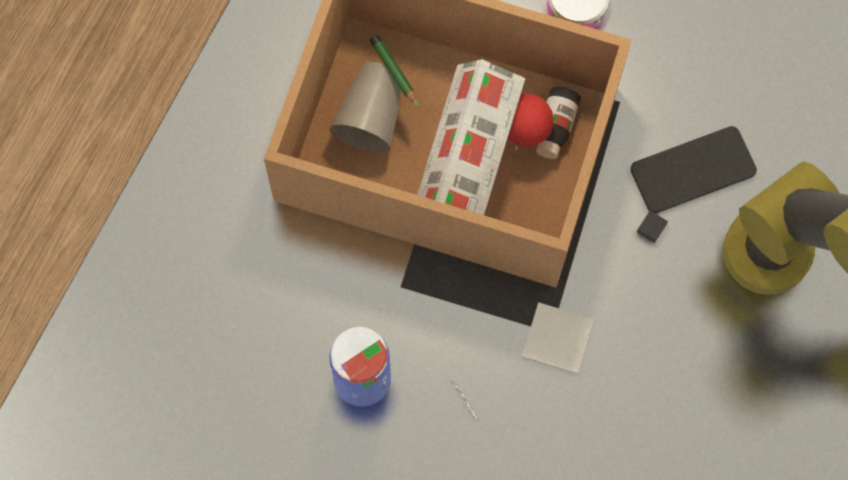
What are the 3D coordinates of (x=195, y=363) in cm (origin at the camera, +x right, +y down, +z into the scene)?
(-30.1, 16.3, 237.0)

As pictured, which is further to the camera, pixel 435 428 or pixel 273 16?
pixel 273 16

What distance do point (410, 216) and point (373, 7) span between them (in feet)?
1.071

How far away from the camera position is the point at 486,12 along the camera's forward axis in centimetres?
235.4

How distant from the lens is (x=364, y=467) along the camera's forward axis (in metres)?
2.331

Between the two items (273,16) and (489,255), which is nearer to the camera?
(489,255)

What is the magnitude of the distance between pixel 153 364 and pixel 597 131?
0.657 m

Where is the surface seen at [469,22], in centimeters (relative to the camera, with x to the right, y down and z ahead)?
(6.1, -29.1, 240.1)

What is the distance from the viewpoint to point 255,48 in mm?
2502

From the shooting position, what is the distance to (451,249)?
2.389 metres

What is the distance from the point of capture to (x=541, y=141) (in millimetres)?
2391

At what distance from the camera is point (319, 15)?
7.650 ft

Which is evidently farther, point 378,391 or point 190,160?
point 190,160

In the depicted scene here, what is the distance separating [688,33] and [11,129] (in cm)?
147.5

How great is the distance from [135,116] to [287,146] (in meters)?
1.163

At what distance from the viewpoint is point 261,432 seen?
234.3 cm

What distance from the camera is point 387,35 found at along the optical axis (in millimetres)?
2505
